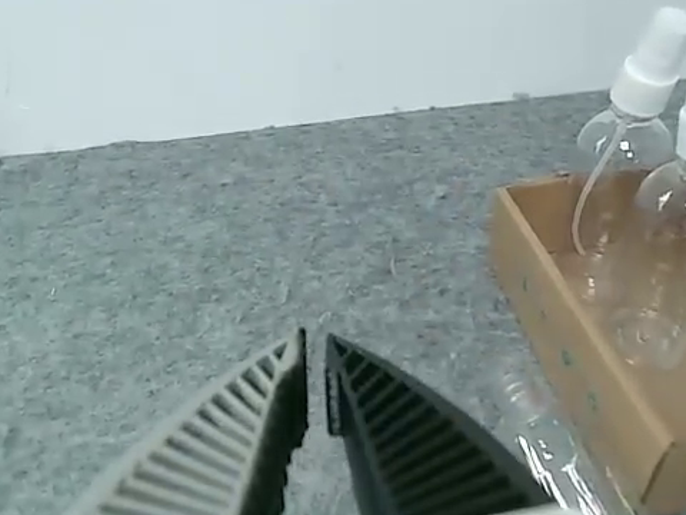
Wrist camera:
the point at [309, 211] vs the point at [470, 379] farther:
point at [309, 211]
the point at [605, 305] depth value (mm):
387
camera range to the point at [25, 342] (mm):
406
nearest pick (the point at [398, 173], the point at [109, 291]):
point at [109, 291]
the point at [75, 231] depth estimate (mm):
477
